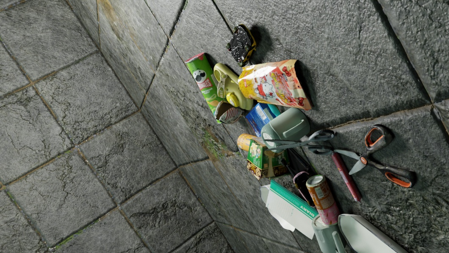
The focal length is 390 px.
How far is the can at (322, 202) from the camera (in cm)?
110.7
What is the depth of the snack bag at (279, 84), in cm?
96.8
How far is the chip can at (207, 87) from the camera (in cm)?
130.9
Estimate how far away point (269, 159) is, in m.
1.126
